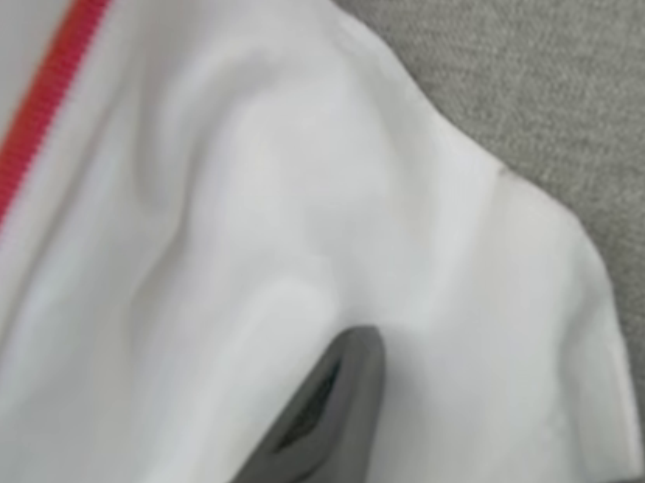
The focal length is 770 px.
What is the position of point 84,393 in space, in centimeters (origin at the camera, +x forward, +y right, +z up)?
(11.5, -3.1, -2.0)

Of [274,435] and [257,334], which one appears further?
[257,334]

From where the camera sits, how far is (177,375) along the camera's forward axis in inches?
4.70

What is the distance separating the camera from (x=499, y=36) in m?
0.12

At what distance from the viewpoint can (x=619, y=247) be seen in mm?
96

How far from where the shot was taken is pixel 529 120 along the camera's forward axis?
0.11m

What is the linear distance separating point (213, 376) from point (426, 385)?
0.109 ft

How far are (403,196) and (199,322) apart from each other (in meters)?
0.04

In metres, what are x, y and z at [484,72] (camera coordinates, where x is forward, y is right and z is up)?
(0.114, 0.024, 0.026)

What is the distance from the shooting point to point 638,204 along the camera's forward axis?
9.6cm

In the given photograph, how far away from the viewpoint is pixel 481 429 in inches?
3.62

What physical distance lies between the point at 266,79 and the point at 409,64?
0.02 m

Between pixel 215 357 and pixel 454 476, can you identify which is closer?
pixel 454 476

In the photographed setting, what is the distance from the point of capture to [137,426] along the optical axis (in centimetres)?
12.0

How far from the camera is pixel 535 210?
97 millimetres

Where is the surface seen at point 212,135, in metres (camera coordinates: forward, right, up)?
(0.119, -0.015, 0.016)

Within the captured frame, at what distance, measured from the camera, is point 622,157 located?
99mm

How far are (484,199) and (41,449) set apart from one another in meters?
0.07

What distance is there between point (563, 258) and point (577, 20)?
0.133ft

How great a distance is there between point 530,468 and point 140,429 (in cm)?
5.9

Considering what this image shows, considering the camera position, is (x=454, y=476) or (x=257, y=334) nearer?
(x=454, y=476)
